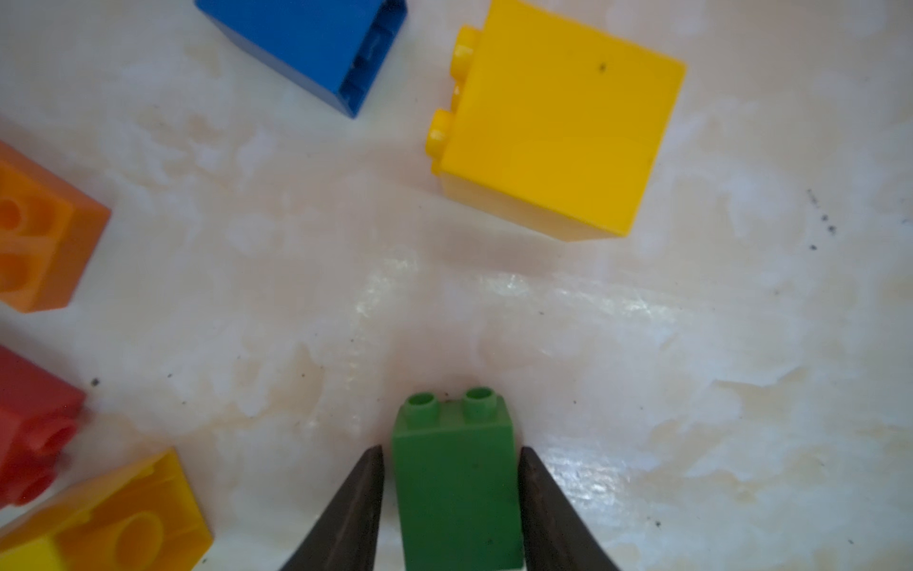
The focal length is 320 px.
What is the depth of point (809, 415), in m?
0.10
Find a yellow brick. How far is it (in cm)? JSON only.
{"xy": [543, 143], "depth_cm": 6.1}
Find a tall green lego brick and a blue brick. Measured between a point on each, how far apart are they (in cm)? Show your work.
Tall green lego brick: at (454, 455), depth ≈ 8.0 cm
Blue brick: at (325, 42), depth ≈ 7.4 cm
Offset in the image plane ≈ 9.8 cm
Depth offset = 8.0 − 7.4 = 0.6 cm
Straight-line distance = √(offset in the image plane² + depth offset²) = √(9.8² + 0.6²) = 9.8 cm
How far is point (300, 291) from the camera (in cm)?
9.5
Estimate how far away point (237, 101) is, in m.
0.09
